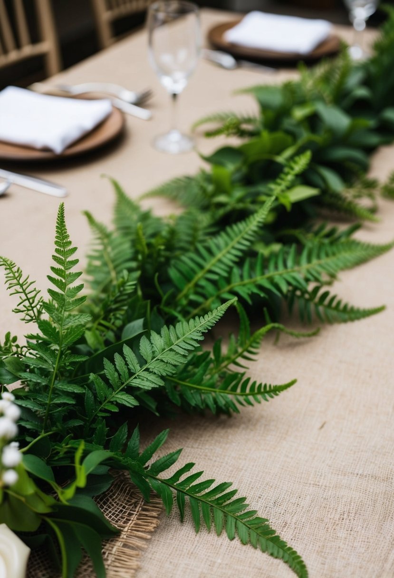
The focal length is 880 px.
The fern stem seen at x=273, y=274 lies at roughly 1.0 m from the camera.
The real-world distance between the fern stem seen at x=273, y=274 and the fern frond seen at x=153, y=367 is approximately 0.2 m.
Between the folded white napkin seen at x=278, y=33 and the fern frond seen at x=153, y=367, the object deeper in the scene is the folded white napkin.
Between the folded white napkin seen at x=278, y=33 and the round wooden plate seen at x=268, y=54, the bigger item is the round wooden plate.
